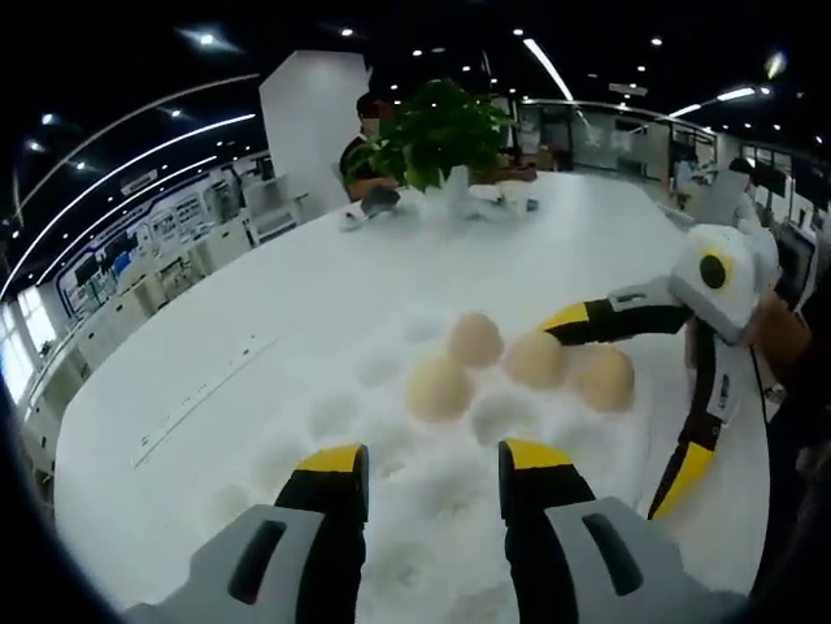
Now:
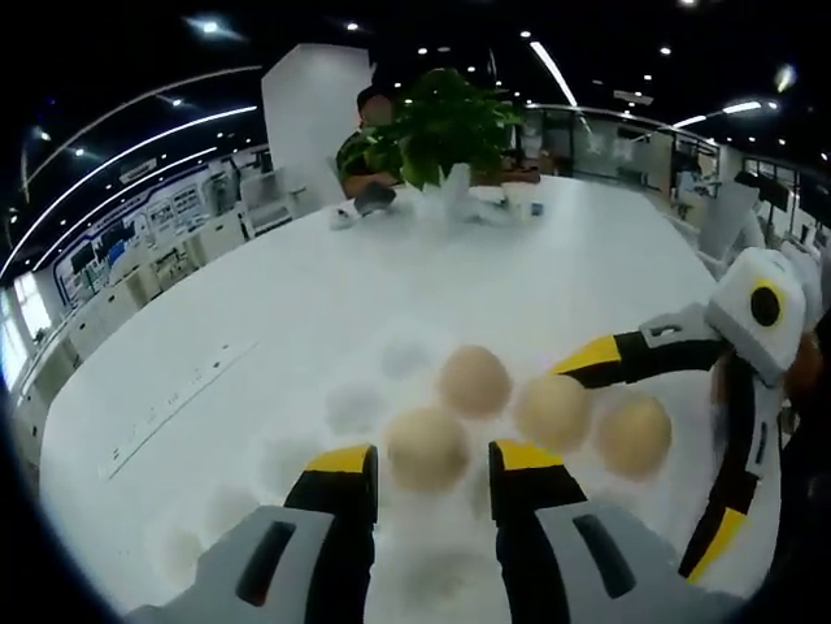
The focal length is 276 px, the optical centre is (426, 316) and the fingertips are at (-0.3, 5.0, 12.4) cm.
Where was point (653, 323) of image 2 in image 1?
[621, 291]
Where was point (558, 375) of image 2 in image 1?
[542, 332]
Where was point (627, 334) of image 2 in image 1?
[596, 301]
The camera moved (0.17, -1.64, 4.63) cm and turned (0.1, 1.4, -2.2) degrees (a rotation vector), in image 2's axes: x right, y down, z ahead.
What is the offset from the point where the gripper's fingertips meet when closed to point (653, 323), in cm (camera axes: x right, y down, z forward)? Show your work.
Match in image 1: (621, 291)
Lens distortion: too large to triangulate
Depth ≈ 13.7 cm
Right of the camera ≈ 15.1 cm
Down from the camera ≈ 0.4 cm
From the fingertips = (right, down, depth) − fingertips = (15.1, 0.4, 13.7) − (-0.3, 5.0, 12.4) = (15.4, -4.6, 1.3) cm
Between the fingers? no
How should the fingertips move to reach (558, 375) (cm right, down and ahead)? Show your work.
Match in image 1: (542, 332)
Lens distortion: too large to triangulate
Depth ≈ 13.6 cm
Right of the camera ≈ 7.2 cm
Down from the camera ≈ 3.2 cm
From the fingertips = (right, down, depth) − fingertips = (7.2, 3.2, 13.6) − (-0.3, 5.0, 12.4) = (7.5, -1.8, 1.2) cm
Between the fingers? no
